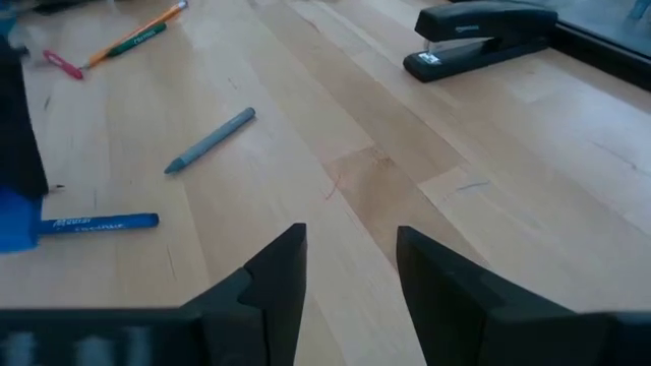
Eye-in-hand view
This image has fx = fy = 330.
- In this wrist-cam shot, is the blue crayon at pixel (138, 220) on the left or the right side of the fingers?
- left
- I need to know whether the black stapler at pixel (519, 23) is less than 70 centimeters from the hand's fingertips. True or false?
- true
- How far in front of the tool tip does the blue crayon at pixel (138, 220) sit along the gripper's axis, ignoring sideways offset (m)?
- 0.084 meters
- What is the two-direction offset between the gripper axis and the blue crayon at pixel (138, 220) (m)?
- 0.124 meters to the left, 0.038 meters down
